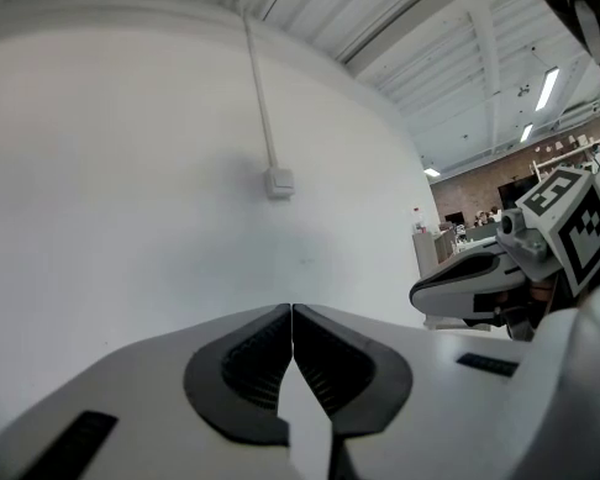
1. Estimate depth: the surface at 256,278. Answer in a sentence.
I'd say 50.7 cm.
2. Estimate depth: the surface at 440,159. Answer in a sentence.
I'd say 395.8 cm.
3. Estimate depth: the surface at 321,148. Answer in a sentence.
I'd say 76.3 cm.
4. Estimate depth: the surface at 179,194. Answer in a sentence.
I'd say 41.2 cm.
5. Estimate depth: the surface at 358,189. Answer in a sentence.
I'd say 87.5 cm.
